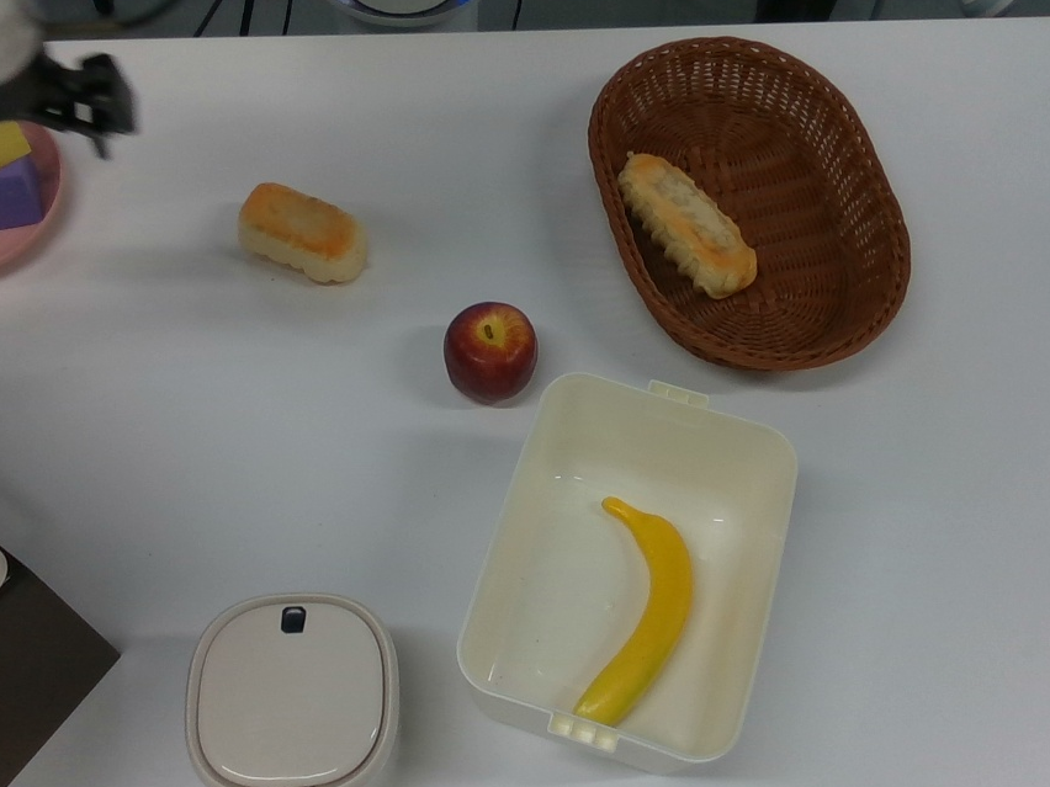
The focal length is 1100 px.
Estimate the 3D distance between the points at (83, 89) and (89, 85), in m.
0.006
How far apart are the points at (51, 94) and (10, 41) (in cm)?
10.0
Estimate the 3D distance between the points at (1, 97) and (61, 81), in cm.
5.8
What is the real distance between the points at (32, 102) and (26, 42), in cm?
6.1
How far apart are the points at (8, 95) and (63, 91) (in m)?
0.057
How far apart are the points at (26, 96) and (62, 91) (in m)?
0.039
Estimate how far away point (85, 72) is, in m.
0.665
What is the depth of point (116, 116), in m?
0.696
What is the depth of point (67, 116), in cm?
69.1
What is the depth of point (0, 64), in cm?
57.3
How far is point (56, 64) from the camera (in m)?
0.659
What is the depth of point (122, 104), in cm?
68.8
